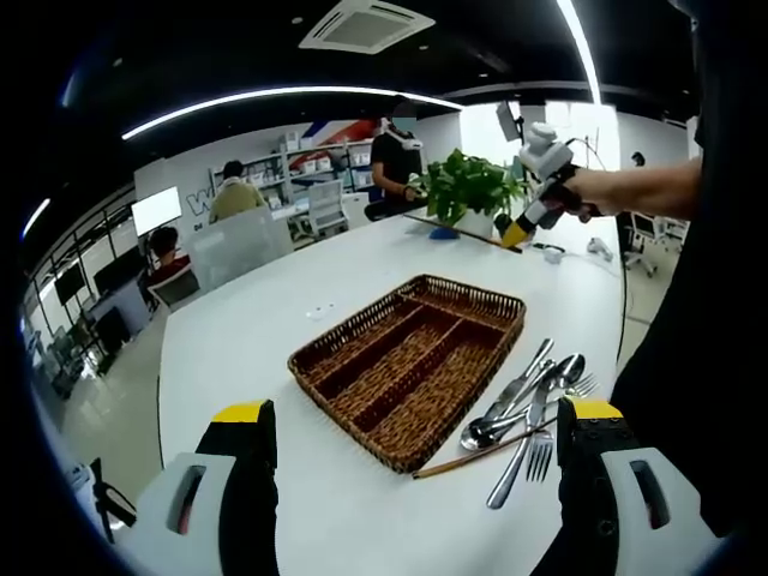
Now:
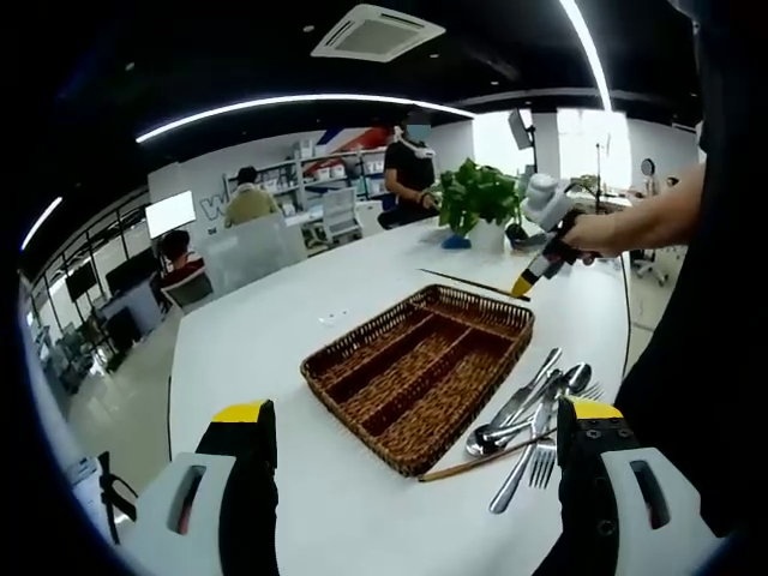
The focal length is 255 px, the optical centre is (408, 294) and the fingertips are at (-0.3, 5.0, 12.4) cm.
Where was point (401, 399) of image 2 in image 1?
[392, 393]
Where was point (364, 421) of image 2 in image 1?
[355, 417]
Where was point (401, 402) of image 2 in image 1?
[392, 396]
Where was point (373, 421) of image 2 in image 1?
[364, 417]
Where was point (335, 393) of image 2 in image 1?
[324, 388]
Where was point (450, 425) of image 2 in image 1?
[443, 419]
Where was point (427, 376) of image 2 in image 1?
[418, 369]
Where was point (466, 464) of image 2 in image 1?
[460, 459]
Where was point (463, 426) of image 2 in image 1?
[457, 420]
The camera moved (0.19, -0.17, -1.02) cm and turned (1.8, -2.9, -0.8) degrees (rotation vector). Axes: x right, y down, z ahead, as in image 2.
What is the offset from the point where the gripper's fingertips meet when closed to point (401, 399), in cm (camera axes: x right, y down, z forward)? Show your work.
Match in image 1: (392, 393)
Lens distortion: small
Corrected for the turn = (392, 393) rotated by (-1.8, 2.9, 0.8) degrees = (403, 402)
Shift in y = 402 - 399 = 3 px, too small to triangulate
Depth by eye ~ 32.2 cm
Right of the camera ~ -1.0 cm
Down from the camera ~ 14.0 cm
Offset = (right, down, depth) - fingertips = (-1.0, 14.0, 32.2) - (-0.3, 5.0, 12.4) = (-0.7, 9.0, 19.8) cm
Between the fingers? no
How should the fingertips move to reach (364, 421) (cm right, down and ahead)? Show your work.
Match in image 1: (355, 417)
Lens distortion: small
Corrected for the turn = (355, 417) rotated by (-1.8, 2.9, 0.8) degrees = (366, 425)
Shift in y = 425 - 421 = 4 px, too small to triangulate
Depth by eye ~ 27.9 cm
Right of the camera ~ -5.4 cm
Down from the camera ~ 15.5 cm
Offset = (right, down, depth) - fingertips = (-5.4, 15.5, 27.9) - (-0.3, 5.0, 12.4) = (-5.1, 10.5, 15.5) cm
Between the fingers? no
